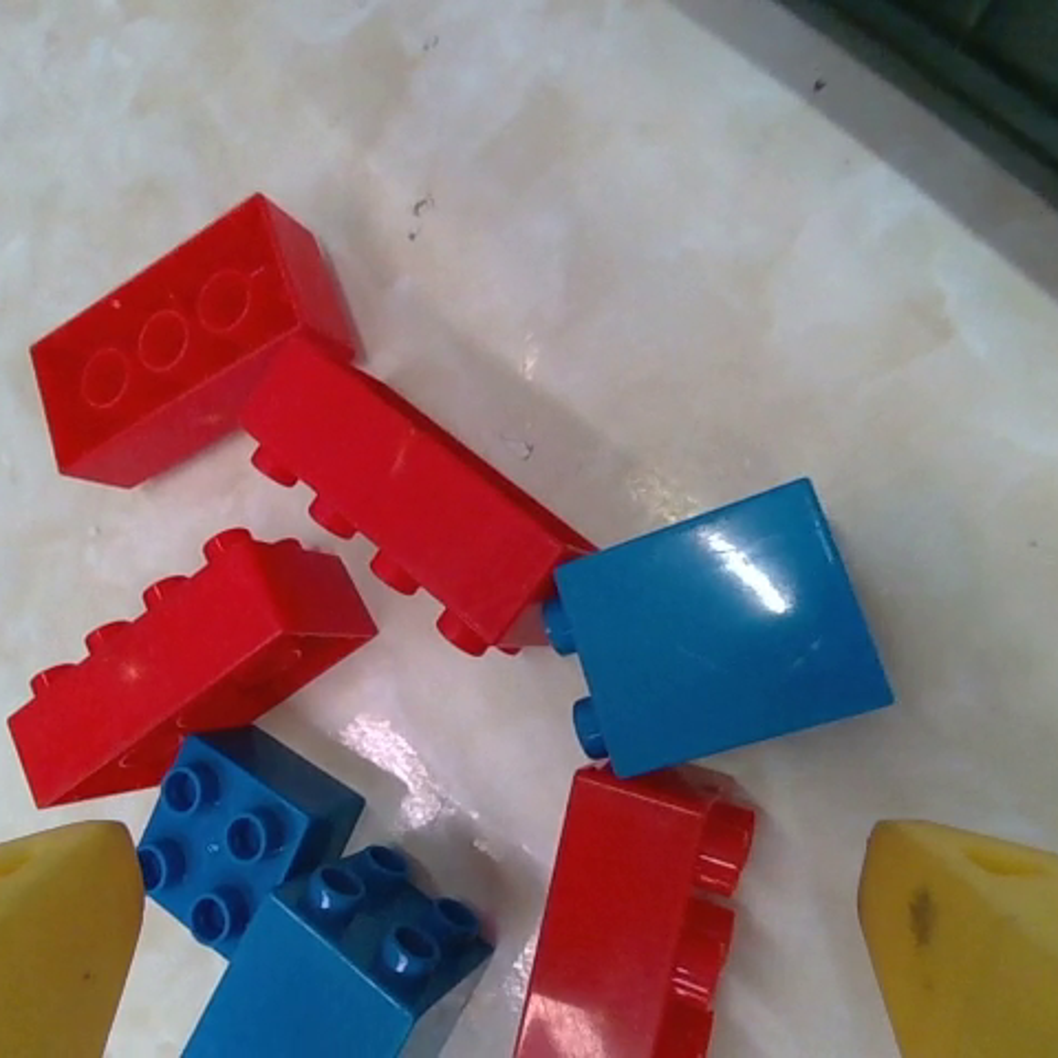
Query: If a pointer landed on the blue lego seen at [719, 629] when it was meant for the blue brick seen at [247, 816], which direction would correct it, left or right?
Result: left
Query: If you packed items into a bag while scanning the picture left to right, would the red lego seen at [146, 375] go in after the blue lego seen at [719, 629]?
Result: no
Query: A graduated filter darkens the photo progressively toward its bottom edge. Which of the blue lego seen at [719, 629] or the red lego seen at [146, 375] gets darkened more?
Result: the blue lego
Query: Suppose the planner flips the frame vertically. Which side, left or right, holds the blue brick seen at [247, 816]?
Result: left
